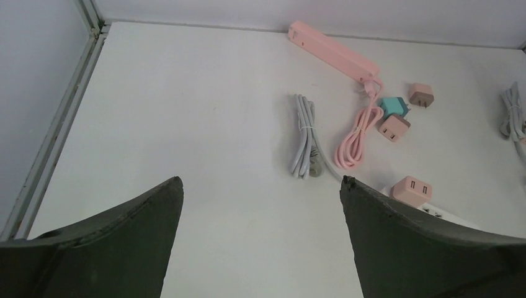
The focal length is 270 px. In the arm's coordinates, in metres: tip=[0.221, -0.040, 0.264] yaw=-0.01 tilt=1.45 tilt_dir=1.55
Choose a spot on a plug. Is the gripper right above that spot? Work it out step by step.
Plug: at (411, 190)
Going straight down, the gripper lands at: (241, 264)
Offset right in the picture ≈ 0.233 m
Offset up in the picture ≈ 0.088 m
Picture right, in the arm's axes = (cos(yaw), sin(yaw)) = (cos(-0.01), sin(-0.01)) = (1.000, -0.010)
Picture up, in the arm's axes = (-sin(yaw), cos(yaw)) = (0.010, 1.000)
Move = offset right × picture right + offset up × picture up = 0.233 × (1.000, -0.010) + 0.088 × (0.010, 1.000) = (0.234, 0.086) m
Goal = tip + move = (0.221, -0.040) + (0.234, 0.086) = (0.455, 0.046) m
Distance to move = √(0.234² + 0.086²) = 0.249 m
Lined up (within 0.02 m)? 0.249 ≥ 0.02, so no
